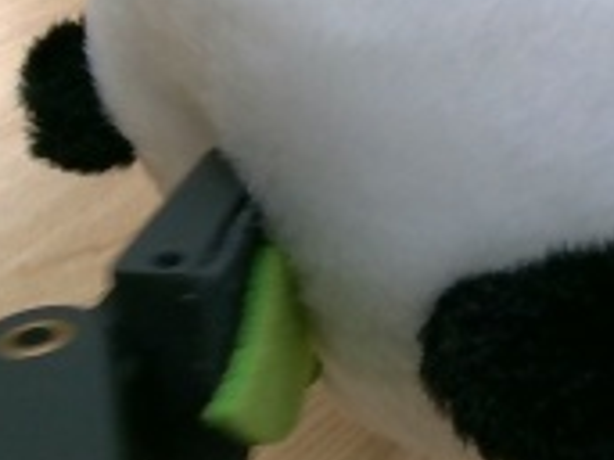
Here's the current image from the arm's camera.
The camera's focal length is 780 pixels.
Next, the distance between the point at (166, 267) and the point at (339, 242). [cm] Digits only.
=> 2.2
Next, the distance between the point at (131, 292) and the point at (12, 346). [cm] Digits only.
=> 1.1
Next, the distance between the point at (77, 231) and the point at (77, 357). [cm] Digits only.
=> 13.3
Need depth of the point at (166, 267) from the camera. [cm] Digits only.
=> 7.7
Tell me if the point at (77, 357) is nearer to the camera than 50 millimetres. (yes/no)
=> no
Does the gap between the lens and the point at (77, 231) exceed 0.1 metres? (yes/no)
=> yes
